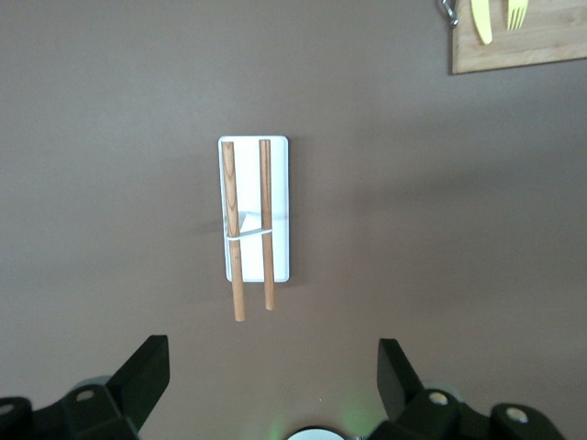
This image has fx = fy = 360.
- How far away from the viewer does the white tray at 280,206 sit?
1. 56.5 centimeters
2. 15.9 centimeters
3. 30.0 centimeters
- 1
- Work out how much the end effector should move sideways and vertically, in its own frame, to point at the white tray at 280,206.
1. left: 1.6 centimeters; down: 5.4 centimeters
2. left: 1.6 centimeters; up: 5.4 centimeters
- 2
